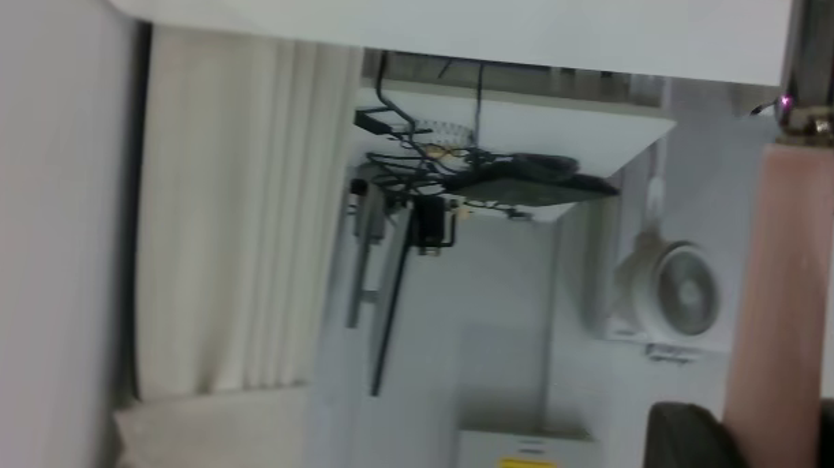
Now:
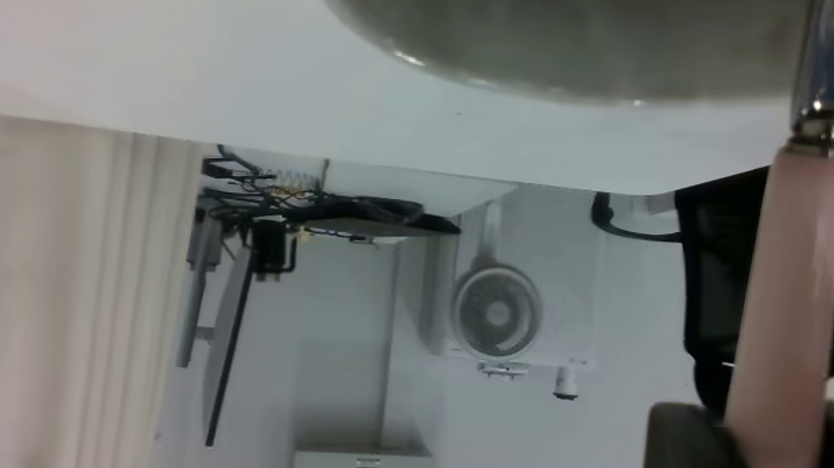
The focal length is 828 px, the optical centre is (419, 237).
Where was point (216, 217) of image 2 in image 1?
[378, 185]
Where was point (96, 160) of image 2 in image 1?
[261, 68]
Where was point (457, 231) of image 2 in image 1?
[617, 193]
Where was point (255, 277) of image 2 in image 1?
[416, 250]
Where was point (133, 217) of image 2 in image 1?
[294, 126]
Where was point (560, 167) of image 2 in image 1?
[712, 40]
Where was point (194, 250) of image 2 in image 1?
[358, 221]
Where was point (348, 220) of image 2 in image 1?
[504, 182]
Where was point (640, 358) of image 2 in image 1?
[827, 346]
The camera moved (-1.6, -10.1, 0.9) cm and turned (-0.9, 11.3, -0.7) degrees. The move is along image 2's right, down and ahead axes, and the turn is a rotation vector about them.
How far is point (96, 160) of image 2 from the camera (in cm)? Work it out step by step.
In image 1: (261, 68)
Lens distortion: small
Without the rotation = (261, 68) rotated by (0.9, -11.3, 0.7) degrees = (84, 41)
Parallax in y = 41 - 160 = -119 px
Pixels from centre = 41 - 237 = -196 px
Depth = (focal length × move down - pixels from centre × move ahead) / parallax = (828 × (-10.1) - (-196) × 0.9) / (-119) = (-8362.8 - (-176.4)) / (-119) = -8186.4 / (-119) = 68.8 cm
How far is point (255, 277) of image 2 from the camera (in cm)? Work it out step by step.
In image 1: (416, 250)
Lens distortion: small
Without the rotation = (416, 250) rotated by (0.9, -11.3, 0.7) degrees = (250, 236)
Parallax in y = 236 - 277 = -41 px
Pixels from centre = 236 - 237 = -1 px
Depth = (focal length × move down - pixels from centre × move ahead) / parallax = (828 × (-10.1) - (-1) × 0.9) / (-41) = (-8362.8 - (-0.9)) / (-41) = -8361.9 / (-41) = 203.9 cm
